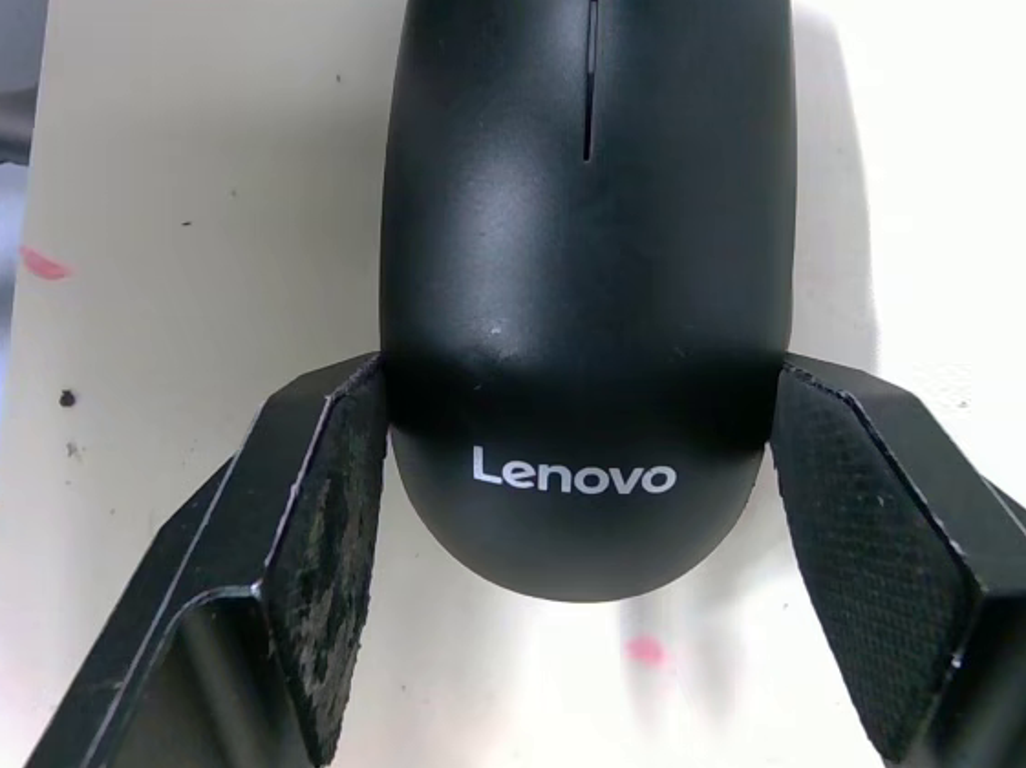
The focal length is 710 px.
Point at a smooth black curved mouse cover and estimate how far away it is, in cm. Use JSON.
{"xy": [586, 313], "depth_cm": 9.1}
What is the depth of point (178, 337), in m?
0.131
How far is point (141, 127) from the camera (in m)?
0.134
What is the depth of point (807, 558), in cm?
9.0
